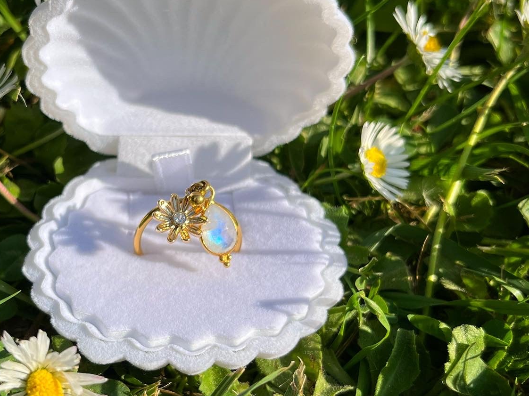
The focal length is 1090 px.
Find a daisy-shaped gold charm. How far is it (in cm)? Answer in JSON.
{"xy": [179, 217], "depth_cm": 20.3}
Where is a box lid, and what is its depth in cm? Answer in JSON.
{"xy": [188, 48], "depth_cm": 21.0}
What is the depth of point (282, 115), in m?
0.213
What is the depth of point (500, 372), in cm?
19.9
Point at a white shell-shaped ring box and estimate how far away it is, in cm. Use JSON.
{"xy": [176, 128], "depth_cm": 21.3}
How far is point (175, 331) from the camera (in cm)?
18.8
